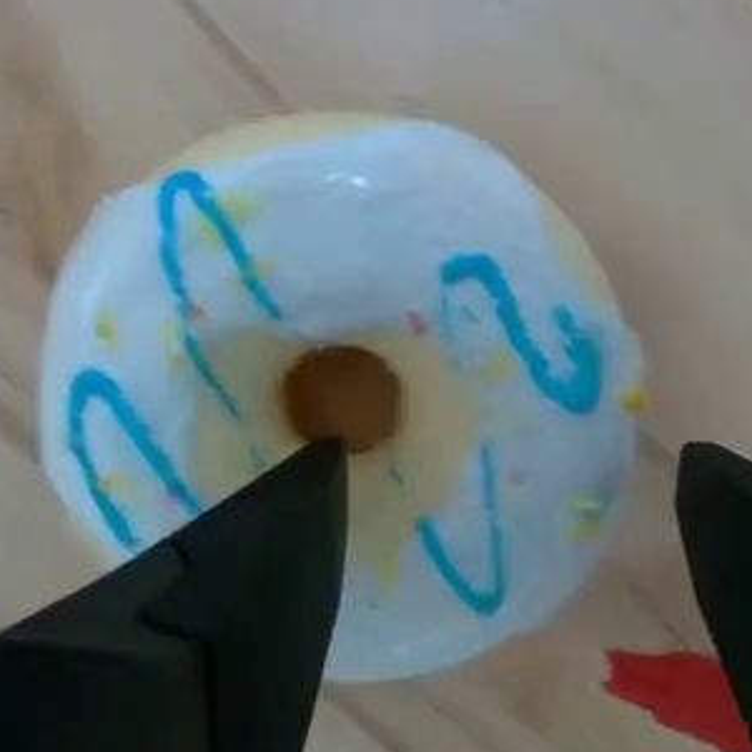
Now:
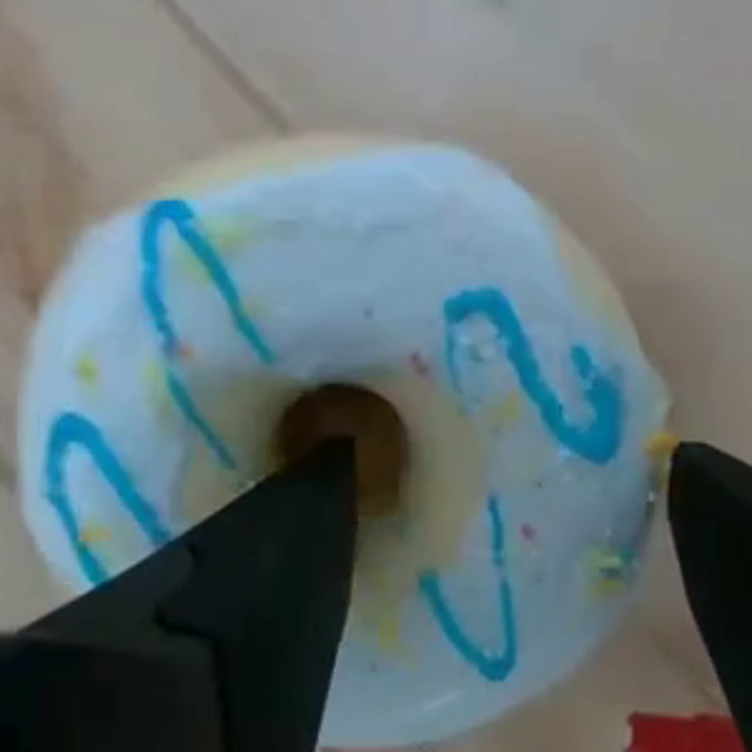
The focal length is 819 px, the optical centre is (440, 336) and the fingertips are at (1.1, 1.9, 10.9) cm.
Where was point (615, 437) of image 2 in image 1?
[595, 391]
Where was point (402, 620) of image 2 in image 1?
[400, 560]
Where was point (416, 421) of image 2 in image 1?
[413, 376]
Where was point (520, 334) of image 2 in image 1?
[508, 296]
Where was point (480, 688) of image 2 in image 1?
[472, 622]
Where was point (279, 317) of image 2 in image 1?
[288, 279]
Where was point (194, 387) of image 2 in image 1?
[206, 344]
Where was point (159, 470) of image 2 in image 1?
[173, 421]
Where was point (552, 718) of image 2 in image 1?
[536, 649]
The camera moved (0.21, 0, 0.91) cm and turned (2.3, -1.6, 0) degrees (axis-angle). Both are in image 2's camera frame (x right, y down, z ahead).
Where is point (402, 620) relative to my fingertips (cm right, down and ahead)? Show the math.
In image 1: (400, 560)
Lens distortion: small
With the camera's turn undone = (400, 560) rotated by (-2.3, 1.6, 0) degrees = (423, 596)
Shift in y = 596 − 620 = -24 px
Pixels from centre = 596 − 336 = 260 px
Depth = (focal length × move down − pixels from centre × move ahead) / shift = (819 × 0 − 260 × 0.91) / (-24) = (0 − 236.6) / (-24) = -236.6 / (-24) = 9.9 cm
Right of the camera = (x − centre x) × depth / focal length = (402 − 440) × 9.9 / 819 = -0.5 cm
Down from the camera = (y − centre y) × depth / focal length = (620 − 336) × 9.9 / 819 = 3.4 cm
Offset = (right, down, depth) − fingertips = (-0.5, 3.4, 9.9) − (1.1, 1.9, 10.9) = (-1.6, 1.5, -1.0) cm
Is that point where the fingertips would close? maybe
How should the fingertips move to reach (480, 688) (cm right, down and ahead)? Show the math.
In image 1: (472, 622)
Lens distortion: small
With the camera's turn undone = (472, 622) rotated by (-2.3, 1.6, 0) degrees = (496, 660)
Shift in y = 660 − 688 = -28 px
Pixels from centre = 660 − 336 = 324 px
Depth = (focal length × move down − pixels from centre × move ahead) / shift = (819 × 0 − 324 × 0.91) / (-28) = (0 − 294.84) / (-28) = -294.84 / (-28) = 10.5 cm
Right of the camera = (x − centre x) × depth / focal length = (480 − 440) × 10.5 / 819 = 0.5 cm
Down from the camera = (y − centre y) × depth / focal length = (688 − 336) × 10.5 / 819 = 4.5 cm
Offset = (right, down, depth) − fingertips = (0.5, 4.5, 10.5) − (1.1, 1.9, 10.9) = (-0.6, 2.6, -0.4) cm
Is that point where the fingertips would close? no
